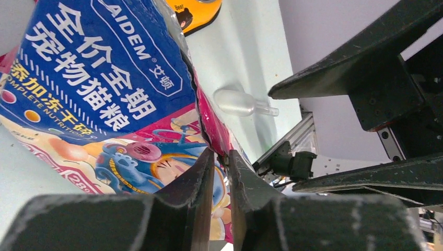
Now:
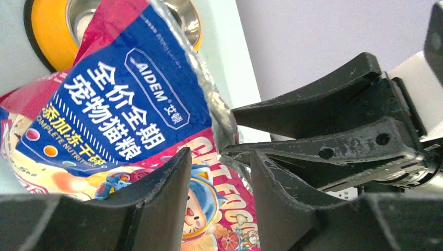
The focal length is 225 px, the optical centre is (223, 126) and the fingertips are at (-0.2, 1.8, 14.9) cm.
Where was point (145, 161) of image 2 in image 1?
[136, 134]
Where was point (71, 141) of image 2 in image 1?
[50, 106]
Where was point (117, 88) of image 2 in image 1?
[89, 41]
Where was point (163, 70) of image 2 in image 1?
[139, 16]
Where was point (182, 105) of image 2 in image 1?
[171, 66]
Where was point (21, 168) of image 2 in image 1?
[14, 132]
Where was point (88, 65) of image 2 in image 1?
[47, 8]
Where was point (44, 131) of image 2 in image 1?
[19, 93]
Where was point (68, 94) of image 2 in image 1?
[33, 48]
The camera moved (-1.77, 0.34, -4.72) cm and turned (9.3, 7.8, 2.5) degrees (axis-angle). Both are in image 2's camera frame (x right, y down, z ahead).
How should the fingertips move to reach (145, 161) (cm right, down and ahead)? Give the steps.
In image 1: (136, 134)
Lens distortion: small
With the camera's turn undone = (136, 134) rotated by (-9.3, -7.8, -2.5) degrees = (97, 178)
Shift in x = 97 - 145 = -48 px
Pixels from centre = 97 - 223 = -126 px
Depth = (focal length × move right - pixels from centre × move ahead) / shift = (225 × (-1.77) - (-126) × (-4.72)) / (-48) = (-398.25 - 594.72) / (-48) = -992.97 / (-48) = 20.7 cm
Right of the camera = (x - centre x) × depth / focal length = (145 - 223) × 20.7 / 225 = -7.2 cm
Down from the camera = (y - centre y) × depth / focal length = (161 - 126) × 20.7 / 225 = 3.2 cm
Offset = (right, down, depth) - fingertips = (-7.2, 3.2, 20.7) - (-0.2, 1.8, 14.9) = (-7.0, 1.4, 5.8) cm
Is that point where the fingertips would close? no
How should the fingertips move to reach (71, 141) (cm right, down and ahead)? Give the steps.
In image 1: (50, 106)
Lens distortion: small
With the camera's turn undone = (50, 106) rotated by (-9.3, -7.8, -2.5) degrees = (-5, 152)
Shift in x = -5 - 71 = -76 px
Pixels from centre = -5 - 223 = -228 px
Depth = (focal length × move right - pixels from centre × move ahead) / shift = (225 × (-1.77) - (-228) × (-4.72)) / (-76) = (-398.25 - 1076.16) / (-76) = -1474.41 / (-76) = 19.4 cm
Right of the camera ≈ -13.2 cm
Down from the camera ≈ 1.4 cm
Offset = (right, down, depth) - fingertips = (-13.2, 1.4, 19.4) - (-0.2, 1.8, 14.9) = (-13.0, -0.4, 4.5) cm
Is that point where the fingertips would close? no
